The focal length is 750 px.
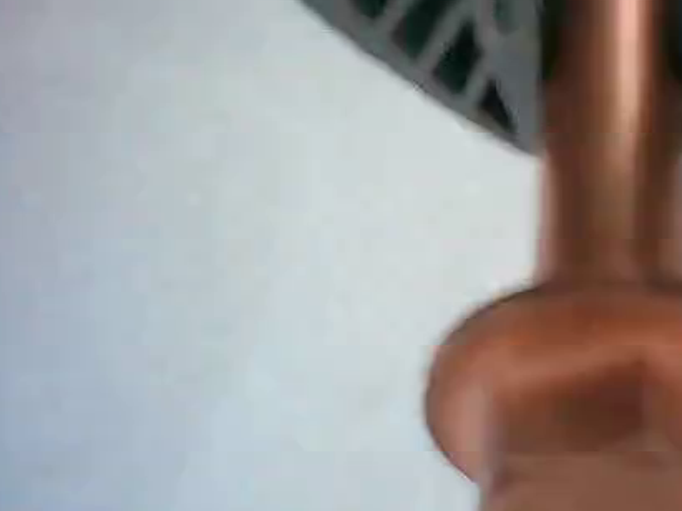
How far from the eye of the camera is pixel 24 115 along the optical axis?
121 mm

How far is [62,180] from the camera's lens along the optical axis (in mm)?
129

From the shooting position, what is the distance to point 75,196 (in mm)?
131

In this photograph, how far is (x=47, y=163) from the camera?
127 mm

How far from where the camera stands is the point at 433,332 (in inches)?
5.73

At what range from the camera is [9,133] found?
12.4 cm

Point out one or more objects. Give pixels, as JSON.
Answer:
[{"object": "copper bolt", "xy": [613, 425]}]
